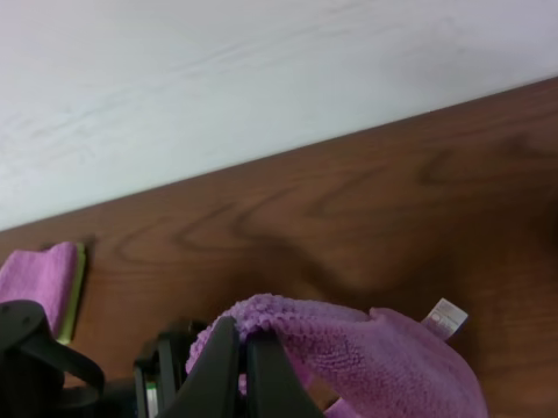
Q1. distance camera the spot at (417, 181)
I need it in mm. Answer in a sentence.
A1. The spot at (417, 181) is at a depth of 452 mm.

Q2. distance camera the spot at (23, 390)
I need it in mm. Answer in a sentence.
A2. The spot at (23, 390) is at a depth of 218 mm.

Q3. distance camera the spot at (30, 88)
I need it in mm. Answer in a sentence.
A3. The spot at (30, 88) is at a depth of 457 mm.

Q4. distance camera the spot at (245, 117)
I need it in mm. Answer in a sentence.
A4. The spot at (245, 117) is at a depth of 510 mm.

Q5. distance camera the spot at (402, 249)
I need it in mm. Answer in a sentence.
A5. The spot at (402, 249) is at a depth of 418 mm.

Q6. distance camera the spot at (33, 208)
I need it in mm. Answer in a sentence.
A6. The spot at (33, 208) is at a depth of 657 mm.

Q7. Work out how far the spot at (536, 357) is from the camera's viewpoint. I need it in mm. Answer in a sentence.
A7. From the lens, the spot at (536, 357) is about 337 mm away.

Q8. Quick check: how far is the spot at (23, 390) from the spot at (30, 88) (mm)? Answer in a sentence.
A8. The real-world distance between the spot at (23, 390) and the spot at (30, 88) is approximately 397 mm.

